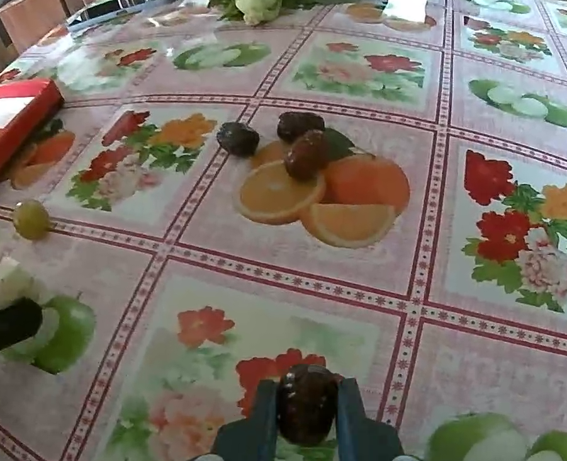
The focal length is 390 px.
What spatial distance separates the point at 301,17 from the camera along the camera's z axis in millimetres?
331

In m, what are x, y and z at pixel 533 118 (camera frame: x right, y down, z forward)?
(0.168, -0.085, 0.219)

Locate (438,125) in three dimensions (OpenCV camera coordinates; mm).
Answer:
(93, -67, 218)

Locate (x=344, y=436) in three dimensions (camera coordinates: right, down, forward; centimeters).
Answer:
(1.5, 4.9, 8.3)

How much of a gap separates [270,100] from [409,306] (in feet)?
0.532

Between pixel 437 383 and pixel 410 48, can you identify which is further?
pixel 410 48

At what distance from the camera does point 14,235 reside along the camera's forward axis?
0.693ft

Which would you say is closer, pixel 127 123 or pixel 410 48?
pixel 127 123

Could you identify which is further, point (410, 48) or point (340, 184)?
point (410, 48)

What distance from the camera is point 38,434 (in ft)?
0.431

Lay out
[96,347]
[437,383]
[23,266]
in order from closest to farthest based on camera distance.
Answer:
[437,383] < [96,347] < [23,266]

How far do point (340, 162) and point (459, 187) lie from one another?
6.5 centimetres

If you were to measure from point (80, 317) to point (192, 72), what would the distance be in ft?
0.679

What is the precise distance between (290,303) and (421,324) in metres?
0.055

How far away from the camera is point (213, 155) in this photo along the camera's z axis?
0.221 m

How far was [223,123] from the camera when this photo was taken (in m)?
0.238

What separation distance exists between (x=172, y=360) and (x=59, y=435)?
0.065m

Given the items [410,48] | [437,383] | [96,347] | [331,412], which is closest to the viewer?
[331,412]

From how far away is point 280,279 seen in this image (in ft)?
0.547

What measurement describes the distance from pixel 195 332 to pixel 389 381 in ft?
0.269

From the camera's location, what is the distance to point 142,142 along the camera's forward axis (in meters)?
0.241

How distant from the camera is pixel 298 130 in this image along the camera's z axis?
0.209 meters

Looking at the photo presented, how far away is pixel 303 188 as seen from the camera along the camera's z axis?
19.7 cm
